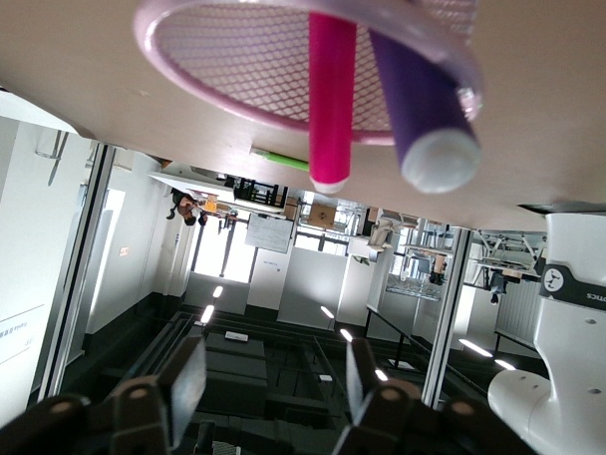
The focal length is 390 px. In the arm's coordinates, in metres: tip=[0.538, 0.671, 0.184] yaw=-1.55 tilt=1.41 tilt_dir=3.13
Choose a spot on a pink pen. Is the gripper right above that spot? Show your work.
Pink pen: at (332, 35)
Where the gripper would land: (324, 145)
Offset right in the image: about -0.007 m (measured in the arm's xy plane; from this camera angle, the point appears right of the landing spot)
Offset up in the image: about 0.023 m
Image right, in the arm's axes = (cos(yaw), sin(yaw)) = (cos(-1.55), sin(-1.55)) = (0.021, -1.000)
Image up, in the arm's axes = (-sin(yaw), cos(yaw)) = (1.000, 0.021)
Move = offset right * image right + offset up * image up = -0.007 * (0.021, -1.000) + 0.023 * (1.000, 0.021) = (0.023, 0.007) m
New position = tip + move = (0.538, 0.671) + (0.023, 0.007) = (0.561, 0.678) m
Distance to move = sqrt(0.023^2 + 0.007^2) = 0.024 m
Lined up (within 0.02 m)? 0.024 >= 0.02, so no
